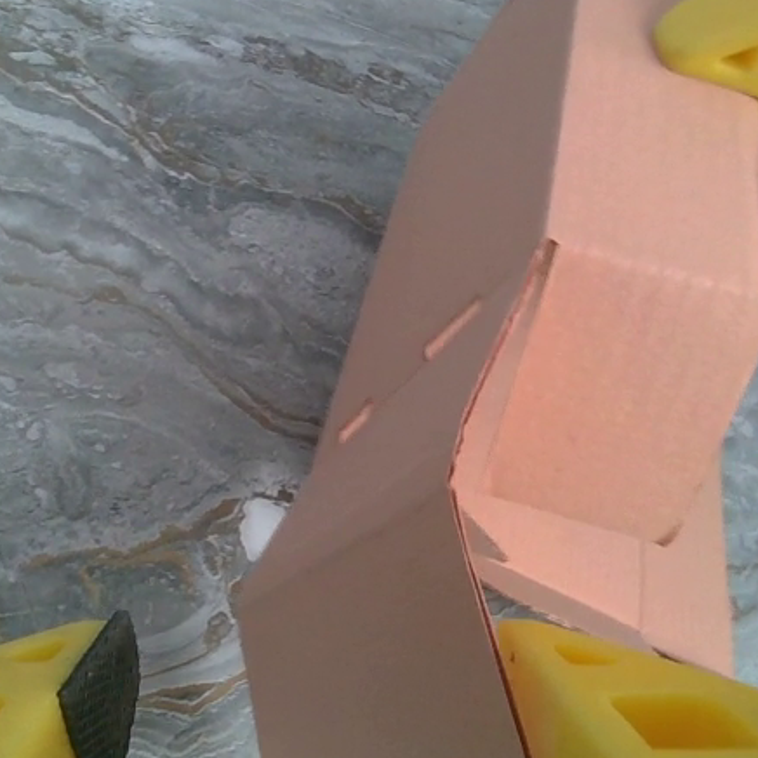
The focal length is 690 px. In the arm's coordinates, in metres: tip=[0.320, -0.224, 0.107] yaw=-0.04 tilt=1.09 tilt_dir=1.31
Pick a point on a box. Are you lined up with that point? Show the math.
Box: at (378, 664)
Where the gripper would land, going straight down: (162, 747)
Offset right in the image: about 0.010 m
Offset up in the image: about -0.001 m
Image right, in the arm's axes = (cos(yaw), sin(yaw)) = (cos(-0.04), sin(-0.04)) = (0.999, -0.040)
Image up, in the arm's axes = (-sin(yaw), cos(yaw)) = (0.040, 0.999)
Move = offset right * image right + offset up * image up = 0.010 * (0.999, -0.040) + (-0.001) * (0.040, 0.999) = (0.010, -0.001) m
New position = tip + move = (0.320, -0.224) + (0.010, -0.001) = (0.330, -0.225) m
Length of the move = sqrt(0.010^2 + (-0.001)^2) = 0.010 m
Lined up (within 0.02 m)? 0.010 < 0.02, so yes
